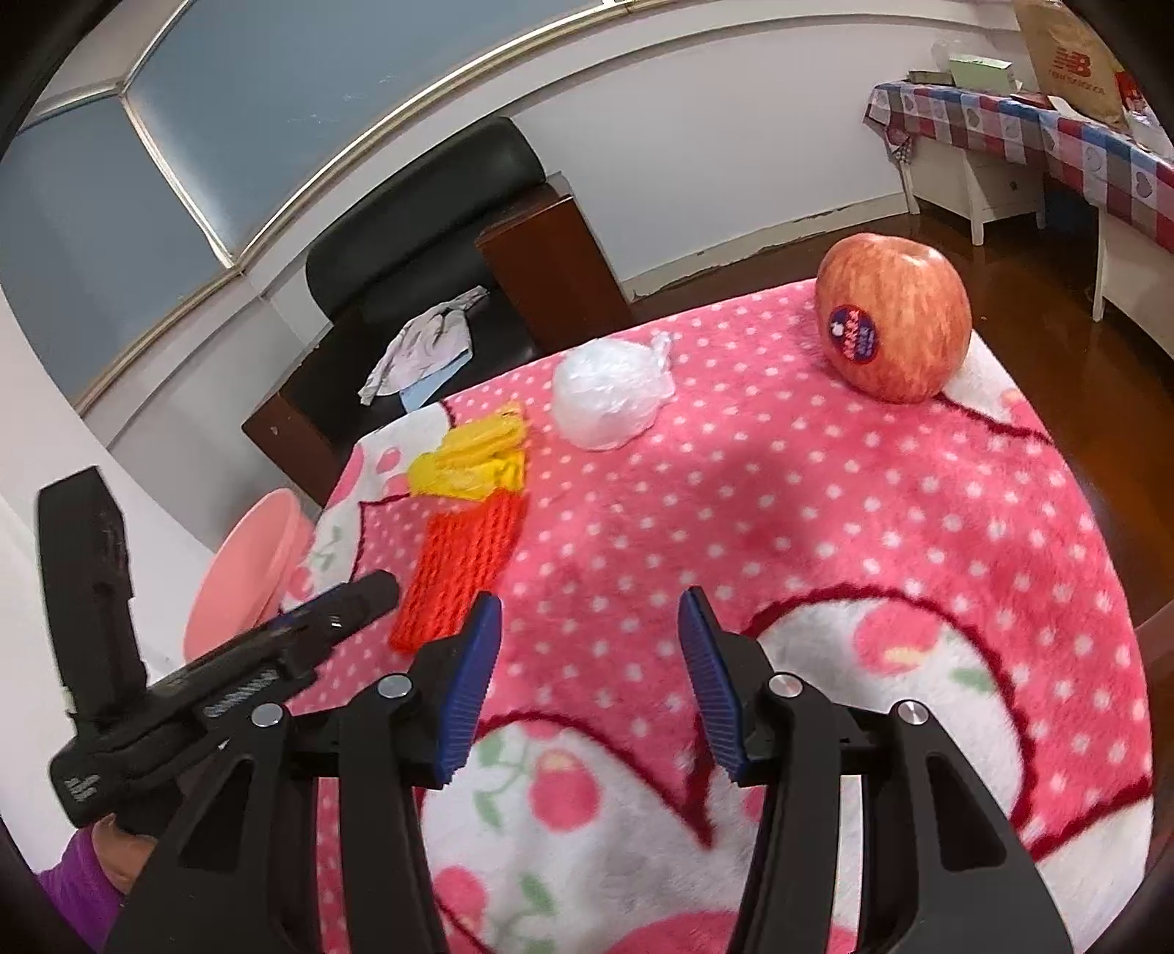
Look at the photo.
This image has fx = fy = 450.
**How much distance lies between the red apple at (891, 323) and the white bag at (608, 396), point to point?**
136 millimetres

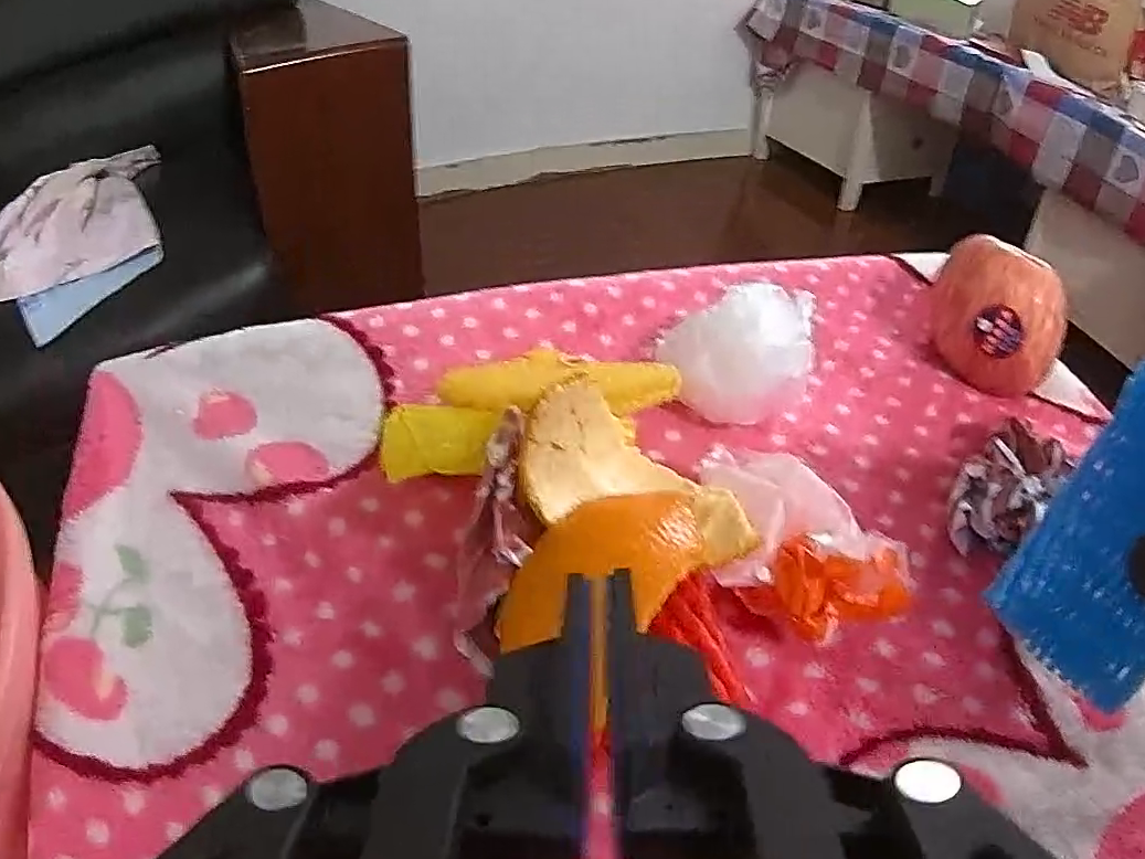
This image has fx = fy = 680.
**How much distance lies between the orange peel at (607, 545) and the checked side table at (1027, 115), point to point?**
1388 millimetres

